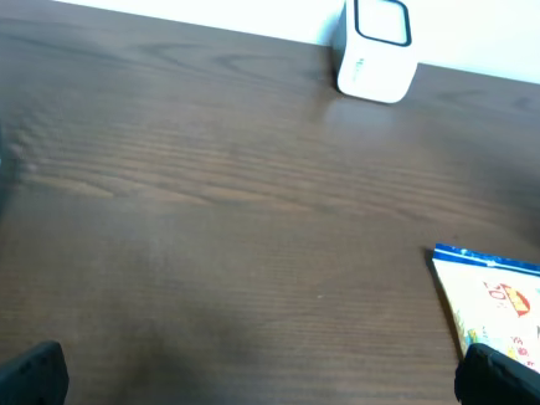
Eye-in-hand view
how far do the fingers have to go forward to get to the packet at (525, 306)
About 158 mm.
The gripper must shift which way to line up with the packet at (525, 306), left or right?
Should be right.
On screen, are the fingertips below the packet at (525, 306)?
Yes.
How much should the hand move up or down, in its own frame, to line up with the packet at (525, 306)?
Move 103 mm down.
